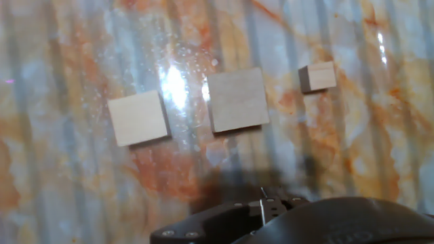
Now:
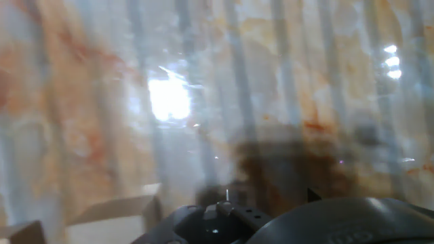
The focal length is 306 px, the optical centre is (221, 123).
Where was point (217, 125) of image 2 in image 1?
[297, 20]
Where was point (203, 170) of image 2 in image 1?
[287, 56]
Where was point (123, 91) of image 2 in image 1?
out of view
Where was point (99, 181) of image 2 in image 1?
[208, 64]
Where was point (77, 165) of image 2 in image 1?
[191, 52]
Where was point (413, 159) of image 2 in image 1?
out of view
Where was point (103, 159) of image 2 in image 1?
[211, 47]
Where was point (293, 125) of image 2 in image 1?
[355, 21]
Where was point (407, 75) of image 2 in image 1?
out of view
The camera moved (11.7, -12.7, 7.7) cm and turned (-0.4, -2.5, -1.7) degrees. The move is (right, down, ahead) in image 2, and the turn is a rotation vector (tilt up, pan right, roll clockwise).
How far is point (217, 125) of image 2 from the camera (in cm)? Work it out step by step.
Same point in image 1: (297, 20)
Lens distortion: small
With the camera's turn undone = (297, 20) rotated by (0.4, 2.5, 1.7) degrees = (315, 19)
Disparity in y = 19 - 125 = -106 px
Pixels from centre = 19 - 123 = -104 px
Depth = (focal length * move down - pixels from centre * move ahead) / disparity = (306 * (-12.7) - (-104) * 7.7) / (-106) = (-3886.2 - (-800.8)) / (-106) = -3085.4 / (-106) = 29.1 cm
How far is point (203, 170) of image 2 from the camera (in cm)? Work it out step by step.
Same point in image 1: (287, 56)
Lens distortion: small
With the camera's turn undone = (287, 56) rotated by (0.4, 2.5, 1.7) degrees = (303, 55)
Disparity in y = 55 - 170 = -115 px
Pixels from centre = 55 - 123 = -68 px
Depth = (focal length * move down - pixels from centre * move ahead) / disparity = (306 * (-12.7) - (-68) * 7.7) / (-115) = (-3886.2 - (-523.6)) / (-115) = -3362.6 / (-115) = 29.2 cm
